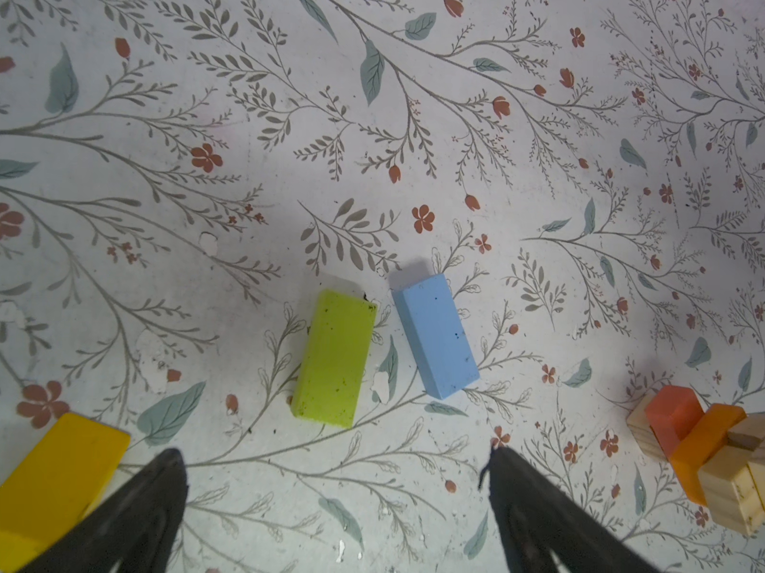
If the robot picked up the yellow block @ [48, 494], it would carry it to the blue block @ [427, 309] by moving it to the right in the frame.
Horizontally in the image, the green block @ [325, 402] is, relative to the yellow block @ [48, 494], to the right.
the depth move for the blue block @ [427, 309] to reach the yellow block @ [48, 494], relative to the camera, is closer
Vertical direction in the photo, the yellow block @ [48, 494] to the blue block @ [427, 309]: up.
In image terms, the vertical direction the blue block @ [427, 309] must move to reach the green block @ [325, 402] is down.
